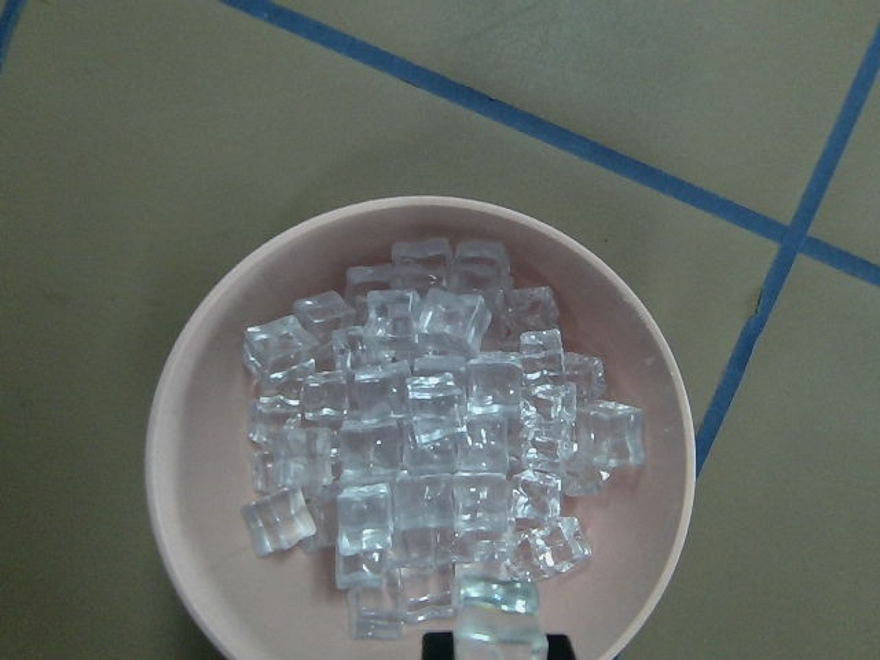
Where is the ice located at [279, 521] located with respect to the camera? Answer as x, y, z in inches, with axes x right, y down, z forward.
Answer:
(-2.8, 3.4, 11.2)
